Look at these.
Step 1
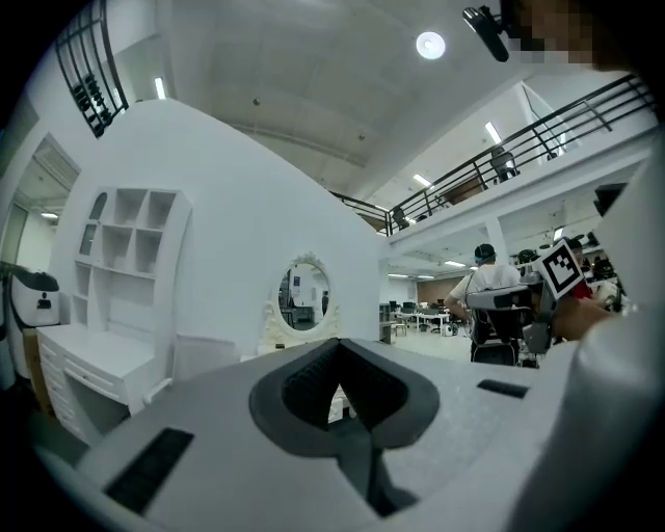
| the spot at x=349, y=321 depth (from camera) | 140 cm. |
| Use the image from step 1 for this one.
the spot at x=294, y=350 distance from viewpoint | 9 cm. |
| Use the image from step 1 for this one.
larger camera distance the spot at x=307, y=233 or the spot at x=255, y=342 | The spot at x=307, y=233. |
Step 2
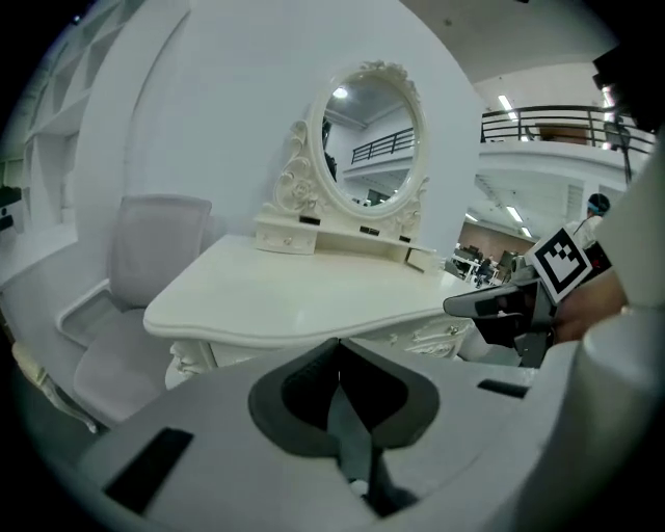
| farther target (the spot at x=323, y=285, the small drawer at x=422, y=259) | The small drawer at x=422, y=259. |
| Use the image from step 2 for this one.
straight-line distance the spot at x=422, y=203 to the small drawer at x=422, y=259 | 30 cm. |
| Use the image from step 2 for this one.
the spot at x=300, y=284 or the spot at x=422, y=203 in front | The spot at x=300, y=284. |
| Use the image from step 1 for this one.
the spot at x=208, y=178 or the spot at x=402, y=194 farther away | The spot at x=402, y=194. |
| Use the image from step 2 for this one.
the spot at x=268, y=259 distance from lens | 38 cm. |
